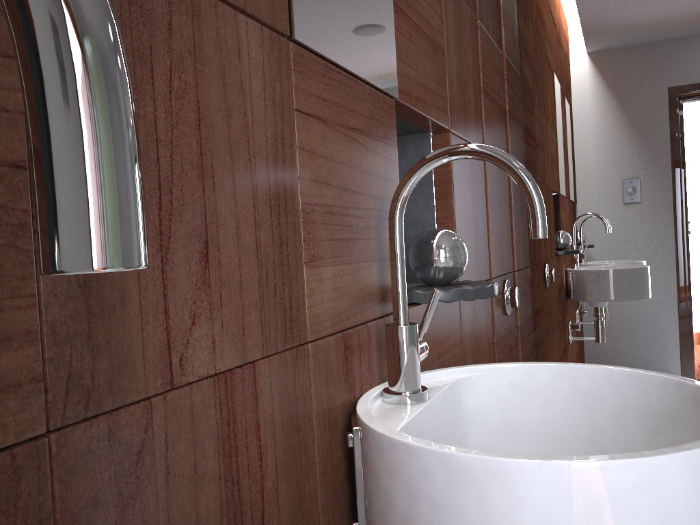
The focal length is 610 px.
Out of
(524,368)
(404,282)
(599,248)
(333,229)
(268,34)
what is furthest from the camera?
(599,248)

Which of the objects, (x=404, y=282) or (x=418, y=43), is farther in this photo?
(x=418, y=43)

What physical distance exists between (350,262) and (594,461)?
1.18 ft

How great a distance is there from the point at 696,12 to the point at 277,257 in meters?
1.82

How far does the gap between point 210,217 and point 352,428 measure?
0.98ft

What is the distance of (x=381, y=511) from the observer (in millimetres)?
608

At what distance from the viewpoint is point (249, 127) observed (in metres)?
0.55

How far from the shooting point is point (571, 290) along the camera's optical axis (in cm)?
200

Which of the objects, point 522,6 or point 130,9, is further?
point 522,6

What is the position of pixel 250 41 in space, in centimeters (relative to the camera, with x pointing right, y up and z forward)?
(-9, 21, 56)

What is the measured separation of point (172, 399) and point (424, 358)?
0.41 m

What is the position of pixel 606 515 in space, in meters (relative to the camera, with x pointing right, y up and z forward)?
(0.21, -0.20, 0.49)

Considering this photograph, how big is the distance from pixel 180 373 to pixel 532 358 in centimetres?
171

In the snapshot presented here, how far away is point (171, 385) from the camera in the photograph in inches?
17.6

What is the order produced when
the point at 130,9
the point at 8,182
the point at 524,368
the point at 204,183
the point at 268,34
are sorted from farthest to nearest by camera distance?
the point at 524,368, the point at 268,34, the point at 204,183, the point at 130,9, the point at 8,182

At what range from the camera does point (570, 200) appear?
199 centimetres

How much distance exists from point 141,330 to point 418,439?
284mm

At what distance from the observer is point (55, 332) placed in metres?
0.36

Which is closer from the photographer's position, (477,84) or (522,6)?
(477,84)

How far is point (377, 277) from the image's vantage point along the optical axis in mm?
823

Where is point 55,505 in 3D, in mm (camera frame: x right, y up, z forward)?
(-172, -142, 355)

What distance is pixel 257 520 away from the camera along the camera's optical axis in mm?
538

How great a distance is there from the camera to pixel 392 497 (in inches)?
23.2
